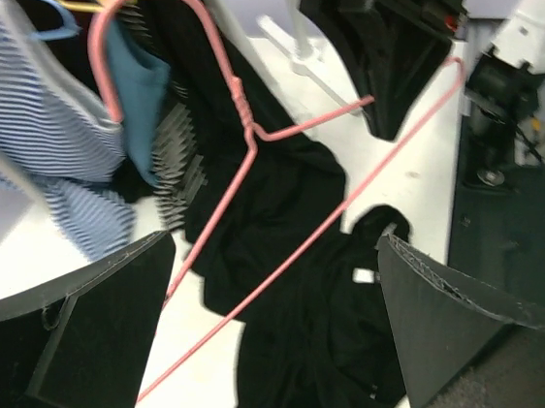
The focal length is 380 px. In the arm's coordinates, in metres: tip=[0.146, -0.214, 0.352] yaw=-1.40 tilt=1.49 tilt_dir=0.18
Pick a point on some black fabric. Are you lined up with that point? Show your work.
Black fabric: at (318, 364)
Where the gripper would land if lowered straight down: (329, 375)
Gap right in the image ~ -0.009 m
Gap up in the image ~ 0.010 m
Image right, in the arm's axes = (cos(yaw), sin(yaw)) = (cos(-1.40), sin(-1.40)) = (0.170, -0.985)
Image up, in the arm's axes = (-sin(yaw), cos(yaw)) = (0.985, 0.170)
Move = gap right * image right + gap up * image up = -0.009 * (0.170, -0.985) + 0.010 * (0.985, 0.170) = (0.008, 0.011) m
Target = tip + move = (0.146, -0.214) + (0.008, 0.011) = (0.154, -0.203) m
Length of the move = sqrt(0.008**2 + 0.011**2) = 0.014 m
Lined up (within 0.02 m)? 0.014 < 0.02, so yes
